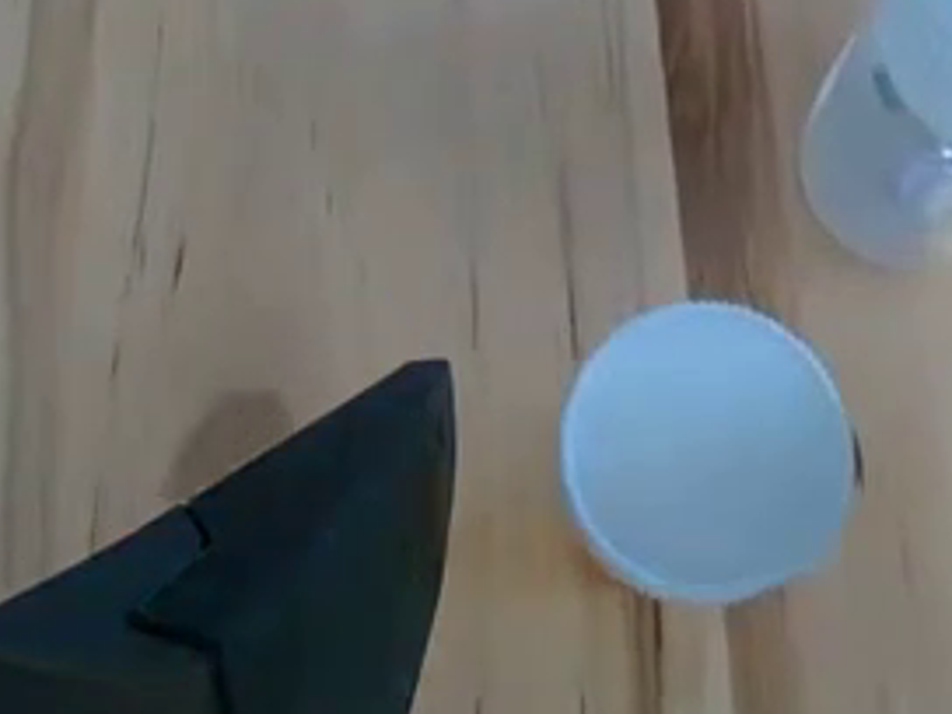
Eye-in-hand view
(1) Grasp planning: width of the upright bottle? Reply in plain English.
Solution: About 0.026m.
